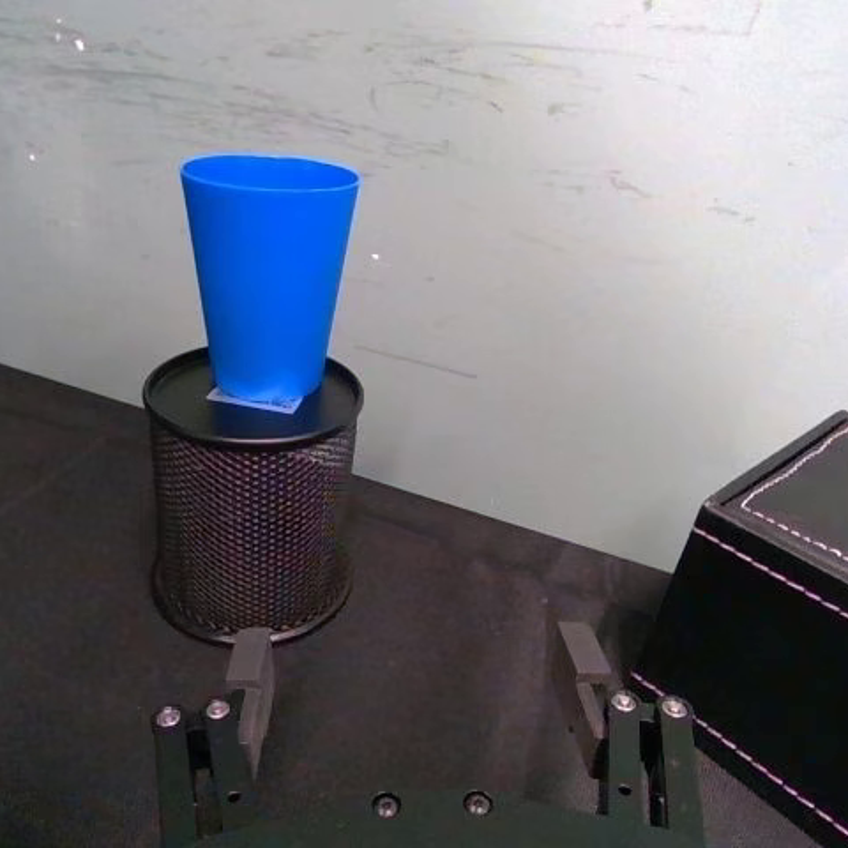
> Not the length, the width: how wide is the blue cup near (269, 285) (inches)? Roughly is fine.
About 2 inches across.
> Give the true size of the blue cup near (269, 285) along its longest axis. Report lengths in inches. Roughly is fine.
Probably 4 inches.
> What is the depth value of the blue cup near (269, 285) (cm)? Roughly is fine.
Its depth is about 24 centimeters.
